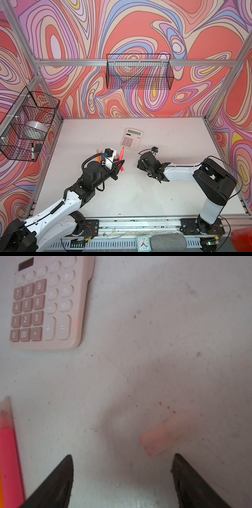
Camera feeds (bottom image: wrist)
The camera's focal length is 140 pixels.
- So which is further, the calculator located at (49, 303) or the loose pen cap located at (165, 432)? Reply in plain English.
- Comparing how far the calculator located at (49, 303) and the loose pen cap located at (165, 432) are from the camera, the farther is the calculator.
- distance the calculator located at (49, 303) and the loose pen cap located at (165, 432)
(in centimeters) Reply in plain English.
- The real-world distance between the calculator located at (49, 303) and the loose pen cap located at (165, 432) is approximately 16.5 cm.
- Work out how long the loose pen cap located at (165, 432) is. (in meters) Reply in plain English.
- The overall length of the loose pen cap located at (165, 432) works out to 0.043 m.
